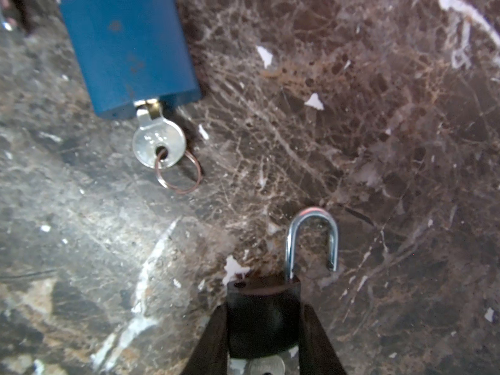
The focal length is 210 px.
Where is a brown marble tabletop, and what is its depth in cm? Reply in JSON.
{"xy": [420, 164], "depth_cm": 10.5}
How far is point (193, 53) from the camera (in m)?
0.087
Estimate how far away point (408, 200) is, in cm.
10.6
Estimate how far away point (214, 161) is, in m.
0.092
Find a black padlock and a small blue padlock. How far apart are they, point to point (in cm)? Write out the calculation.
Black padlock: at (262, 322), depth ≈ 8.1 cm
Small blue padlock: at (131, 55), depth ≈ 7.1 cm
Difference across the image ≈ 9.9 cm
Depth difference = 8.1 - 7.1 = 1.0 cm
Distance = √(difference across the image² + depth difference²) = √(9.9² + 1.0²) = 10.0 cm
